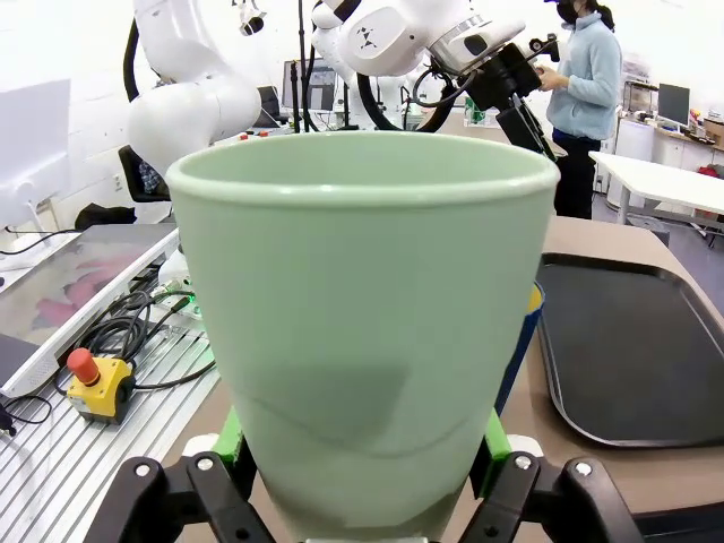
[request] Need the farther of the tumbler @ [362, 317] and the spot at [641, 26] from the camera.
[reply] The spot at [641, 26]
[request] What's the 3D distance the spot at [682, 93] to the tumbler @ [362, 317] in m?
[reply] 4.101 m
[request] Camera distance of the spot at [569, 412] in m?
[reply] 0.306 m
